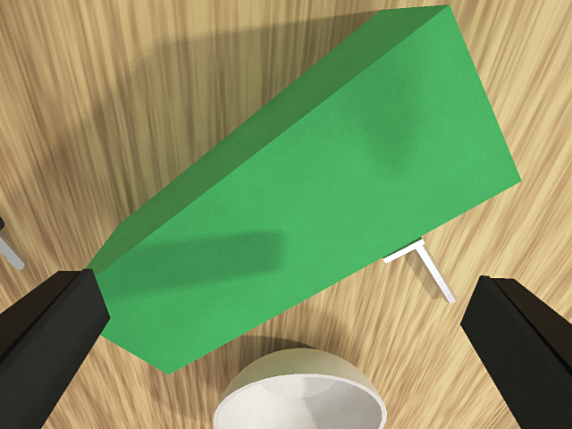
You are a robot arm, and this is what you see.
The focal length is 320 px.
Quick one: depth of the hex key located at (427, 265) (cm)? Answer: 18.0 centimeters.
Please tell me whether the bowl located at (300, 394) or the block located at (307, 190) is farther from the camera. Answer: The bowl.
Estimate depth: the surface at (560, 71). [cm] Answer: 13.3 centimeters.
